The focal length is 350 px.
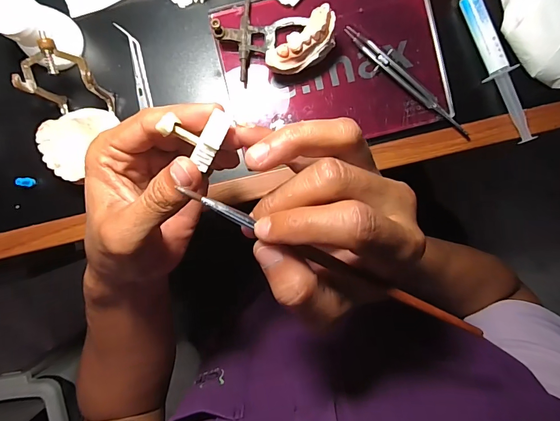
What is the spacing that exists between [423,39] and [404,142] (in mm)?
94

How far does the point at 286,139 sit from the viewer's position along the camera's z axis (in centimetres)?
15.9

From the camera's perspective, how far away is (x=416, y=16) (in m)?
0.32

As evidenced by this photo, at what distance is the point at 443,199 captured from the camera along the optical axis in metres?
0.74

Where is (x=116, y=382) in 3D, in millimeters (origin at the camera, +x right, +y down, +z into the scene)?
(-152, 160, 328)

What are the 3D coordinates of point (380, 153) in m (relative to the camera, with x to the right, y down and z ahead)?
(0.094, -0.053, 0.331)

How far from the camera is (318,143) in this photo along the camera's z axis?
161mm

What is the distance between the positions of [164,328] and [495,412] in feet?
0.87

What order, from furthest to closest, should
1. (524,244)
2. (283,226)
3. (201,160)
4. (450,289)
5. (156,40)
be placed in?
(524,244) > (156,40) > (450,289) > (201,160) > (283,226)

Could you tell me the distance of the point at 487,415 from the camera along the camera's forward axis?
0.22m

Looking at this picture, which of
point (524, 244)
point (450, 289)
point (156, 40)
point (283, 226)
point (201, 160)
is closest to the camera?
point (283, 226)

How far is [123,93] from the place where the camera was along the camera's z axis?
340mm

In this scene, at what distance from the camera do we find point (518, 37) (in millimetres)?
303

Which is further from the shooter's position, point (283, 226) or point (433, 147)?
point (433, 147)

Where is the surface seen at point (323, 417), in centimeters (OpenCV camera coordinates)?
(3.0, 14.3, 24.4)

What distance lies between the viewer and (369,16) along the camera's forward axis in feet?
1.06

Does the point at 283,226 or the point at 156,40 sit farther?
the point at 156,40

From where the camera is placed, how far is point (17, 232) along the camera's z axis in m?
0.34

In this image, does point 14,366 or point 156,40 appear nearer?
point 156,40

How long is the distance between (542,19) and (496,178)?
3.632ft

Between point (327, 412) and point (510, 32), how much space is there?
34.5cm

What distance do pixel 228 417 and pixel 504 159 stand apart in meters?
1.29

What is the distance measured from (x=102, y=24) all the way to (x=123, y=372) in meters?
0.33
